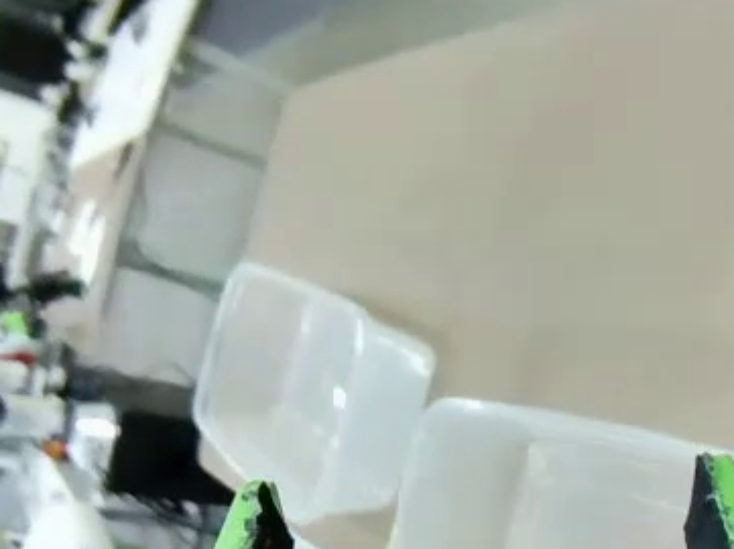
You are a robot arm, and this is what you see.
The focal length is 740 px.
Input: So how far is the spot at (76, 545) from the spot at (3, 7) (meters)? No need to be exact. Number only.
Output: 4.9
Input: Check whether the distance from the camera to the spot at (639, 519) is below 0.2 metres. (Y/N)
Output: N
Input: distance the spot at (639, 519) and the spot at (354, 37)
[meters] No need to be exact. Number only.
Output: 2.8
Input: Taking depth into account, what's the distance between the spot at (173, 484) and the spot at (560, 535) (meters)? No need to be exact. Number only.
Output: 1.7
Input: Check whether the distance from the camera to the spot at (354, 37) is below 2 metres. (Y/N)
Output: N
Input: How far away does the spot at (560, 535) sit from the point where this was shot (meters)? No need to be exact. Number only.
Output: 0.5
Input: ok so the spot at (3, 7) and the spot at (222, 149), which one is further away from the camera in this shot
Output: spot at (3, 7)
